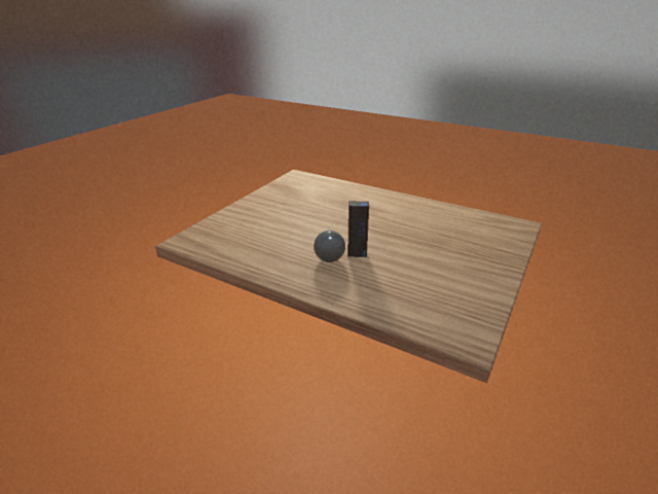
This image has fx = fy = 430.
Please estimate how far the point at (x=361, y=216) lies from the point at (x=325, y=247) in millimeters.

96

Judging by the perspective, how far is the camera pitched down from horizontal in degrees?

31

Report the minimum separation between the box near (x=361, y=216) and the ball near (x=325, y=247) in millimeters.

7

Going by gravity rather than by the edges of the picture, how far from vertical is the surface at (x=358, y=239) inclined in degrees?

0

